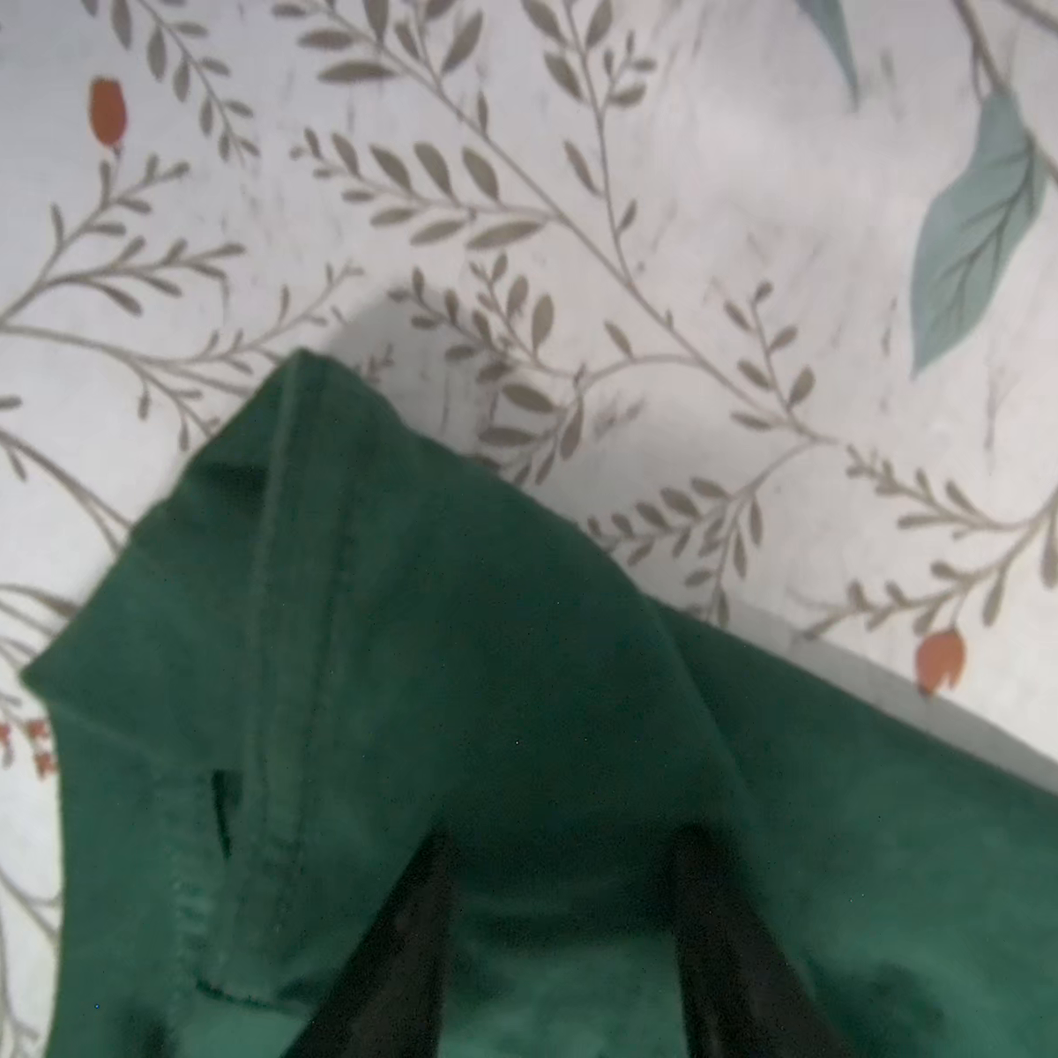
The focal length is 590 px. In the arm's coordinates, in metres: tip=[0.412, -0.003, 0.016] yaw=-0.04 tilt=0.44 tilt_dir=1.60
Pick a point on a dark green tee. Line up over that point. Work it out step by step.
Dark green tee: pixel (356, 659)
Spot straight below the gripper: (554, 873)
Gap right in the picture ≈ -0.031 m
Gap up in the picture ≈ 0.032 m
Picture right, in the arm's axes = (cos(yaw), sin(yaw)) = (cos(-0.04), sin(-0.04)) = (0.999, -0.040)
Picture up, in the arm's axes = (-sin(yaw), cos(yaw)) = (0.040, 0.999)
Move = gap right × picture right + gap up × picture up = -0.031 × (0.999, -0.040) + 0.032 × (0.040, 0.999) = (-0.030, 0.033) m
Goal = tip + move = (0.412, -0.003) + (-0.030, 0.033) = (0.382, 0.030) m
Length of the move = √((-0.030)² + 0.033²) = 0.045 m
Already lined up (within 0.02 m)? 0.045 ≥ 0.02, so no
